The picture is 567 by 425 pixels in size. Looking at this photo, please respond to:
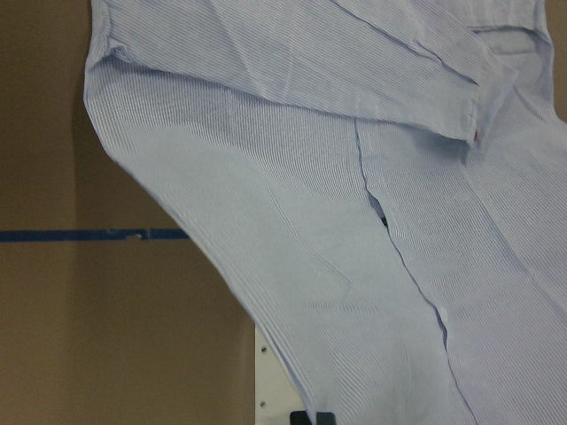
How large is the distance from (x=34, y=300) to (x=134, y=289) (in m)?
0.082

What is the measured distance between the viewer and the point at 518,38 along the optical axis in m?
0.475

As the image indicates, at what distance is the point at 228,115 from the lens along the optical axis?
36.1 centimetres

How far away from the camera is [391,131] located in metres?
0.423

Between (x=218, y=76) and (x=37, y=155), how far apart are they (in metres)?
0.167

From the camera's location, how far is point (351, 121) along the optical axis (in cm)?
40.5

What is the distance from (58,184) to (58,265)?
2.75 inches

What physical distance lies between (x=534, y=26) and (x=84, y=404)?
62.7 cm

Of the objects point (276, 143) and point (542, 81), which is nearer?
point (276, 143)

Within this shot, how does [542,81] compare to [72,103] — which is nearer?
[72,103]

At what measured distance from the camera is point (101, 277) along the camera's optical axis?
37.0 centimetres

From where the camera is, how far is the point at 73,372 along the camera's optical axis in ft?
1.220

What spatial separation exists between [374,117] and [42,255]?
331mm

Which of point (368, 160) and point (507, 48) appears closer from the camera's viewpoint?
point (368, 160)

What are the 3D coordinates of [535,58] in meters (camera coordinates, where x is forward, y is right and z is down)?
(0.483, 0.296, -0.184)

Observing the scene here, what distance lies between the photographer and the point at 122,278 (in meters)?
0.375

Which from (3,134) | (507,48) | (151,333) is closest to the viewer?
(3,134)

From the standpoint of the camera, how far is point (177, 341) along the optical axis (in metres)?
0.396

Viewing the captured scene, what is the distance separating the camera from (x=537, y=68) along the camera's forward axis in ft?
1.589

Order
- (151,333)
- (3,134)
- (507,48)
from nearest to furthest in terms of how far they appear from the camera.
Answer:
(3,134) < (151,333) < (507,48)

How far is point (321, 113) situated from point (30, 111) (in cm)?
25.3

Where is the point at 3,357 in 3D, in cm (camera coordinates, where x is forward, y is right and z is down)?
(35.4, -24.2, 12.3)

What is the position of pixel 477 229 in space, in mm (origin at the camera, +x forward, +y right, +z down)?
(439, 206, 16)
